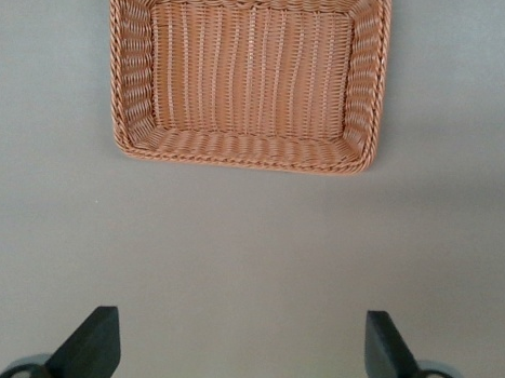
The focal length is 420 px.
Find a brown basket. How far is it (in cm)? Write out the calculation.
Pixel: (248, 67)
Edge pixels: (112, 57), (383, 77)
Size in pixels = sqrt((383 - 112)^2 + (77 - 57)^2) = 272 px
Physical size ≈ 34.4 cm
Depth = focal length * physical size / size in pixels = 420 * 34.4 / 272 = 53.1 cm
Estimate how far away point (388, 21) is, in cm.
50.3
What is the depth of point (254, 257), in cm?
65.3
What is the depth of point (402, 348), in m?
0.124
